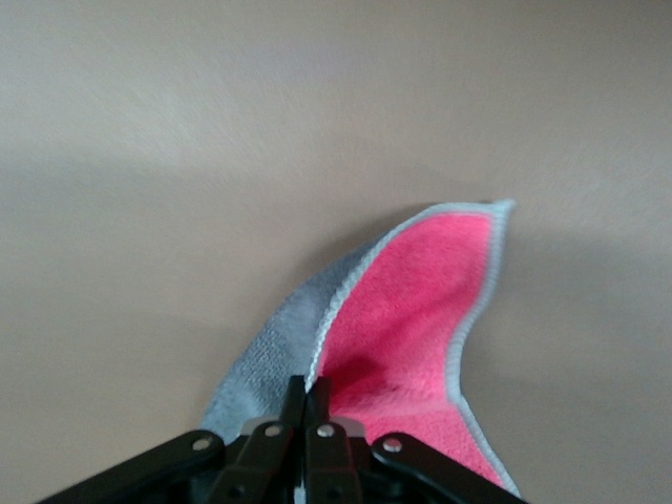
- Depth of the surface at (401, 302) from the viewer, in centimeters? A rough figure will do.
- Roughly 18 cm
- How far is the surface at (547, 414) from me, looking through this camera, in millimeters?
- Roughly 197 mm
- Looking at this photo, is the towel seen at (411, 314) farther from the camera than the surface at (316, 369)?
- Yes
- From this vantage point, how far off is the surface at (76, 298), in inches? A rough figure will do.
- Roughly 8 in
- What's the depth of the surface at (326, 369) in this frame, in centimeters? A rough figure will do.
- Roughly 17 cm
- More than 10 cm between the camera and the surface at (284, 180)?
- Yes
